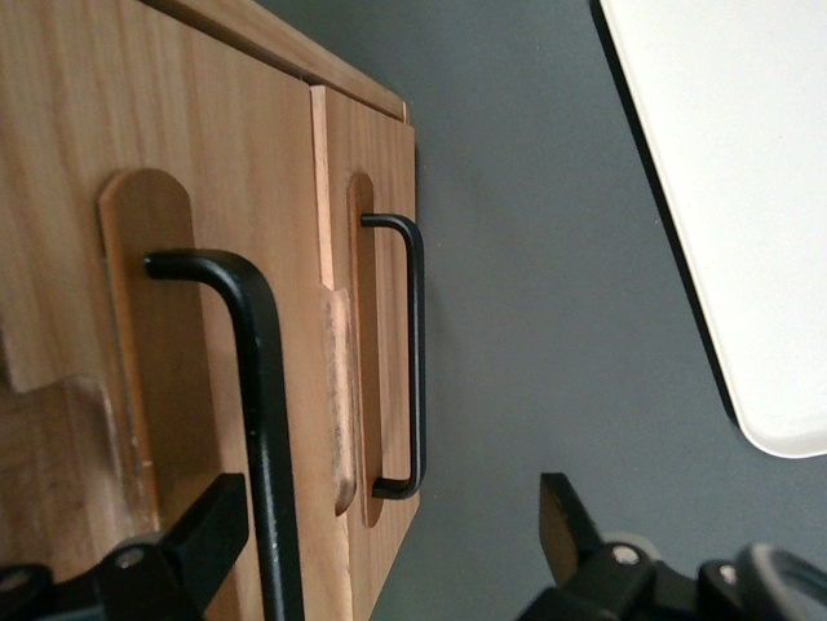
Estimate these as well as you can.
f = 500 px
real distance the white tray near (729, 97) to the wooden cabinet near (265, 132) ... 29.9 cm.
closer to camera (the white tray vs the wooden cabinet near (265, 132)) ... The wooden cabinet.
